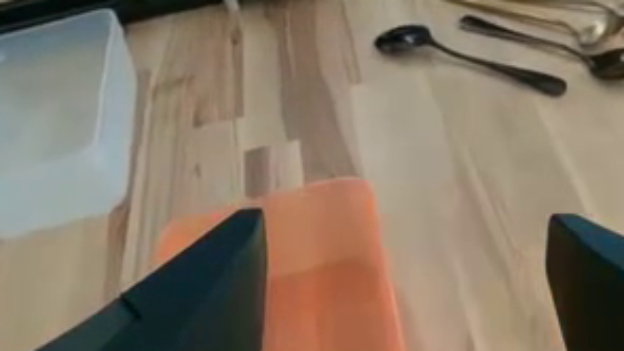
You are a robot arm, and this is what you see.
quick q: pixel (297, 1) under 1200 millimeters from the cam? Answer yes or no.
yes
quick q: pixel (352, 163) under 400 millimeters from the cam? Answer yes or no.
no
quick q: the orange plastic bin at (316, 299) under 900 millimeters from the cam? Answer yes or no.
yes
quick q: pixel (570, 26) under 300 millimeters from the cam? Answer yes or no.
no
